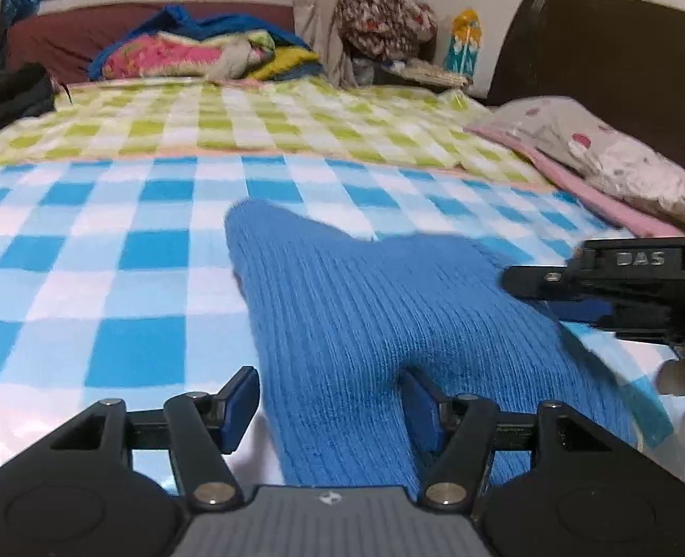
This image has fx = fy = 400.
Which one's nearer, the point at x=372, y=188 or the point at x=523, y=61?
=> That's the point at x=372, y=188.
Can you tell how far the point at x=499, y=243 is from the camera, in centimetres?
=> Its depth is about 40.6 cm.
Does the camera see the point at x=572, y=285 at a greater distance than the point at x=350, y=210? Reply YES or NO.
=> NO.
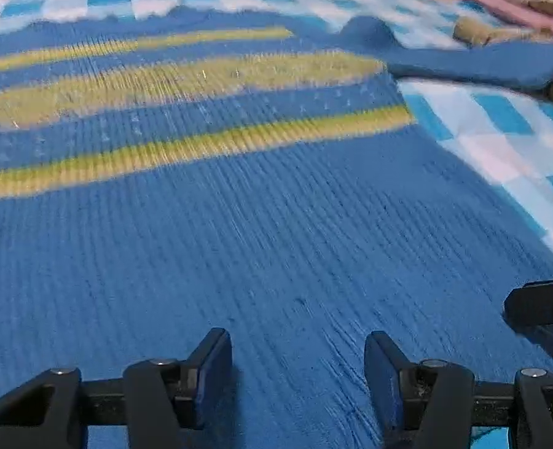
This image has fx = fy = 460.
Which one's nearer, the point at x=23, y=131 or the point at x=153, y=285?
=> That's the point at x=153, y=285.
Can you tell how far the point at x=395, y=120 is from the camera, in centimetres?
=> Its depth is about 32.9 cm.
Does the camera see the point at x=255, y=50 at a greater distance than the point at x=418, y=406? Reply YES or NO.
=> YES.
